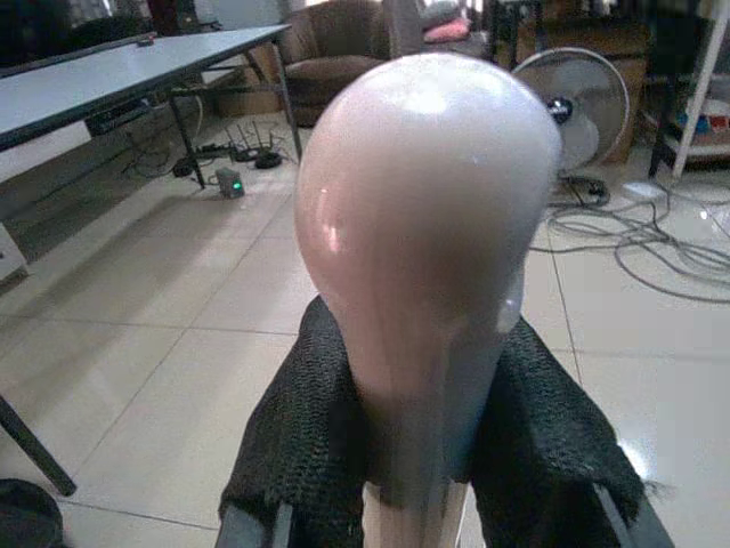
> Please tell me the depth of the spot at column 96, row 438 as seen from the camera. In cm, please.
~100.8 cm
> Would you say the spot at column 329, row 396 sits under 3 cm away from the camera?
no
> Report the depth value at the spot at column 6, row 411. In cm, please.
~80.9 cm
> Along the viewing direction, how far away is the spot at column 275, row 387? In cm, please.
~9.0 cm
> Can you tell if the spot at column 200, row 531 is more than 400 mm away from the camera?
yes
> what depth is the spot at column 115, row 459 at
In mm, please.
~958 mm
